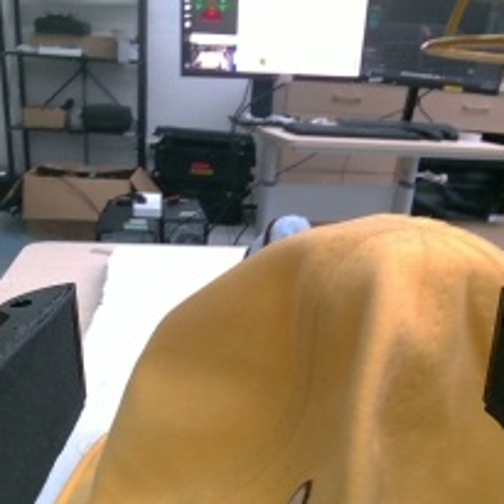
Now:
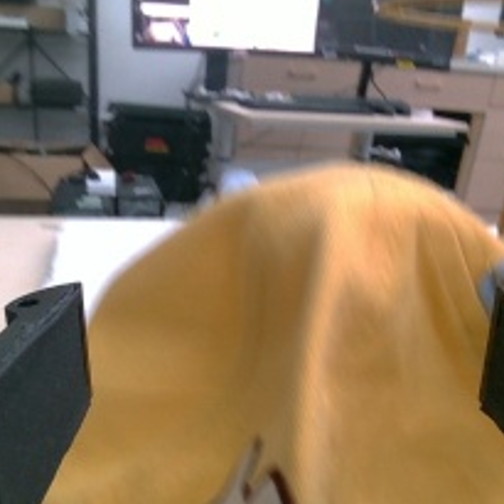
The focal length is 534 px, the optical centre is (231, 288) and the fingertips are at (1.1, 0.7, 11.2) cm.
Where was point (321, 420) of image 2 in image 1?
[371, 469]
